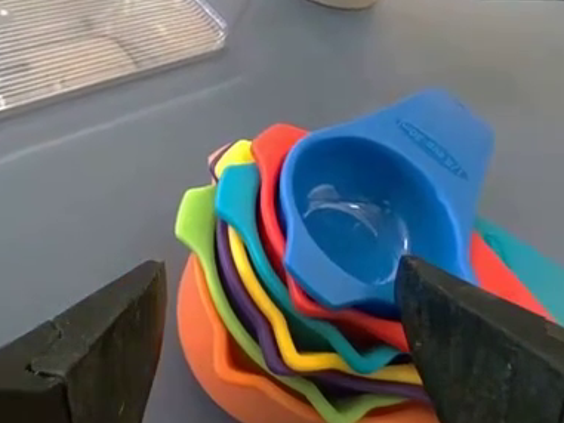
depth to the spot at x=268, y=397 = 113 millimeters.
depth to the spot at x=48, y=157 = 176 millimeters.
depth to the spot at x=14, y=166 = 169 millimeters.
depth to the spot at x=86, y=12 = 220 millimeters.
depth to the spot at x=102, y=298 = 82 millimeters.
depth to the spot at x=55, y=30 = 208 millimeters.
